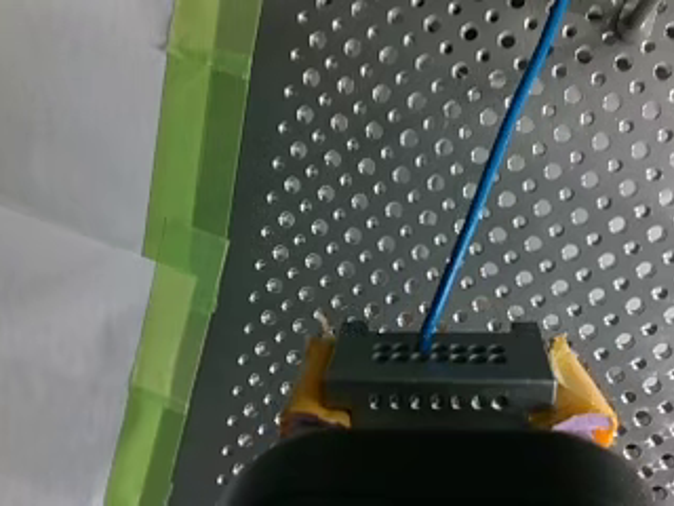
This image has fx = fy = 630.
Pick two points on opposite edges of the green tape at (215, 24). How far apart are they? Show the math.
Physical size ≈ 5.0 cm
Opposite edges: (145, 247), (224, 258)
Size in pixels = sqrt((224 - 145)^2 + (258 - 247)^2) = 80 px
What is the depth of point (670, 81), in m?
0.322
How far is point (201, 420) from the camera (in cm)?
39.3
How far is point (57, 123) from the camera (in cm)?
37.8
